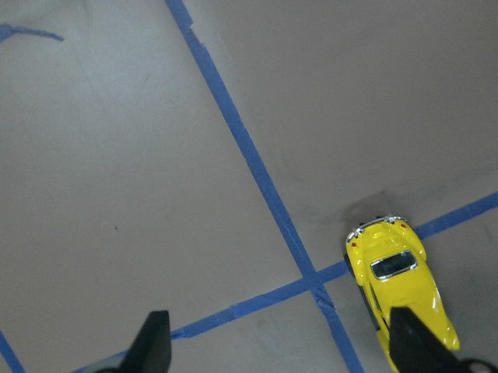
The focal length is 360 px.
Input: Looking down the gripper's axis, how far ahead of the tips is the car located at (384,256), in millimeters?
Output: Roughly 66 millimeters.
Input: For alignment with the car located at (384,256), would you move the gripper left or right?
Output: Right.
